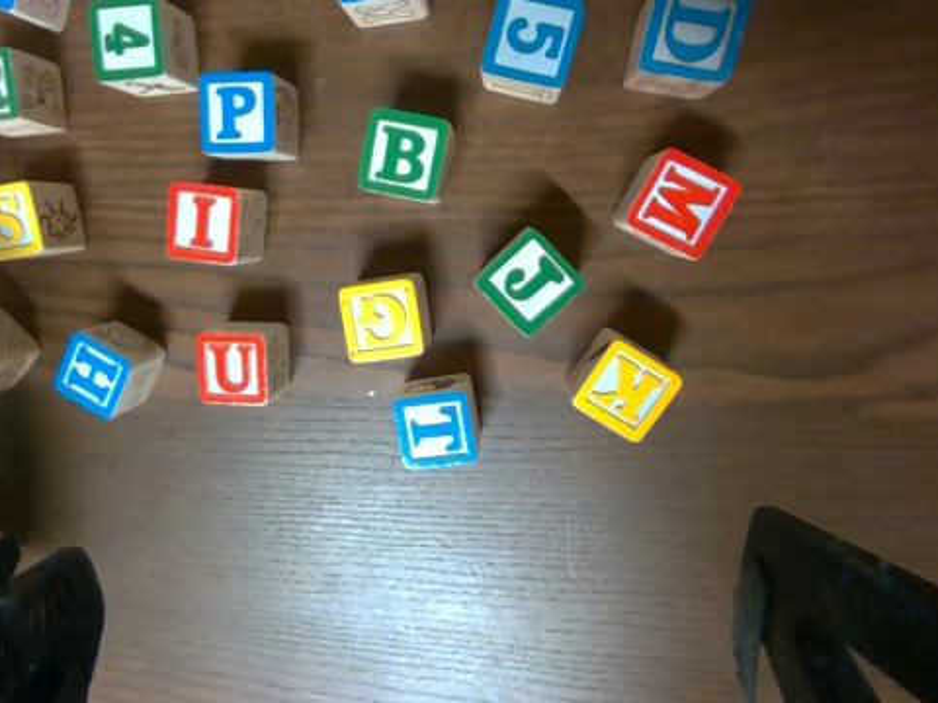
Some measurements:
### Which direction should a lid resting on the blue-framed block at x=458, y=455 be shifted in the image to cover the yellow block at x=628, y=391 instead, left or right?
right

### Does nudging the blue-framed block at x=458, y=455 toward the left edge of the picture mean closing in on the yellow block at x=628, y=391 sideways?
no

